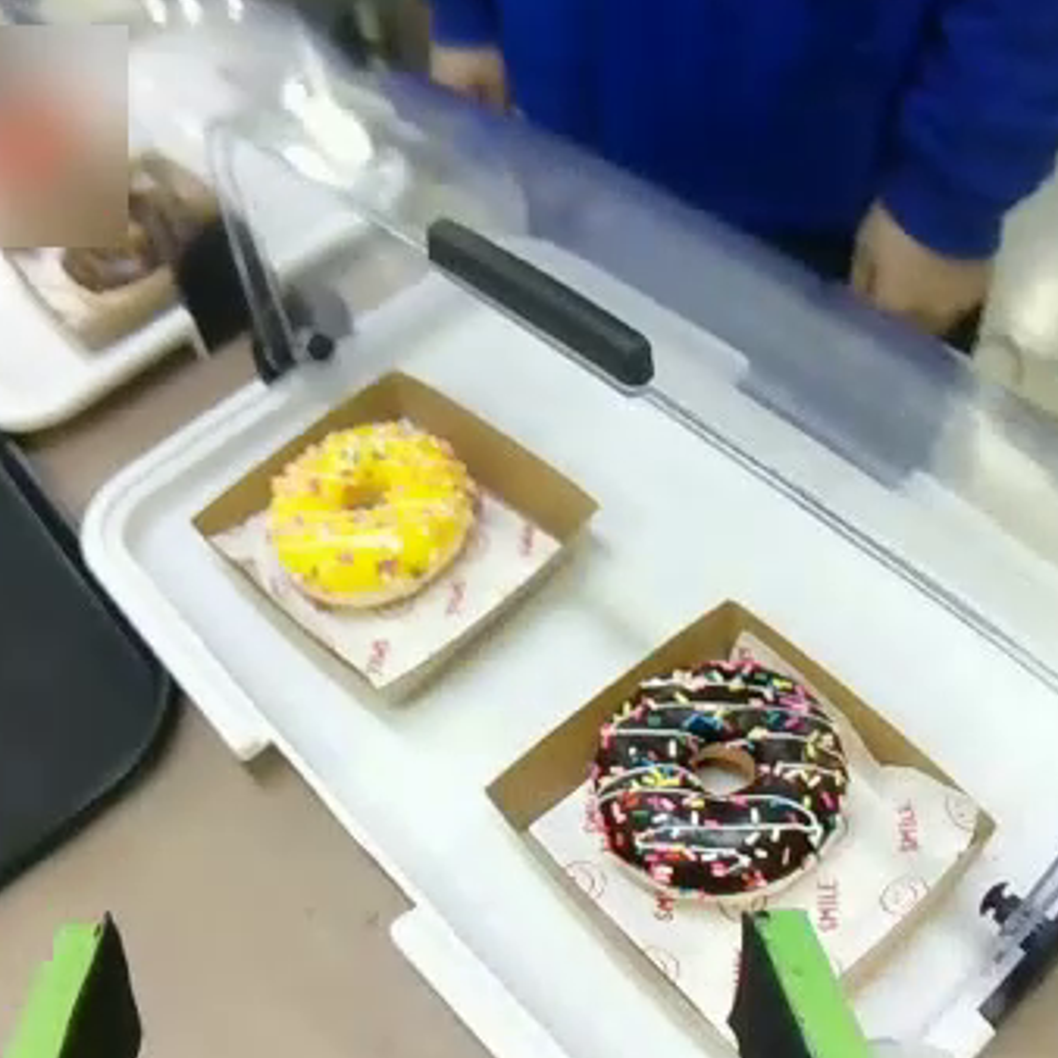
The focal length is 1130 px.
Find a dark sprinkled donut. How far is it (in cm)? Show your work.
Location: (708, 843)
Opposite edges: (593, 779), (846, 779)
Size in pixels = 846 - 593 = 253 px
True size ~ 9.3 cm
Distance = focal length * true size / size in pixels = 1130 * 9.3 / 253 = 41.5 cm
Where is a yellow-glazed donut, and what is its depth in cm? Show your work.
Location: (374, 505)
Opposite edges: (286, 571), (455, 458)
Size in pixels = sqrt((455 - 286)**2 + (571 - 458)**2) = 203 px
True size ~ 9.1 cm
Distance = focal length * true size / size in pixels = 1130 * 9.1 / 203 = 50.7 cm
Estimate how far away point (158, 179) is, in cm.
70.6
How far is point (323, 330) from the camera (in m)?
0.555
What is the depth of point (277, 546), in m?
0.497
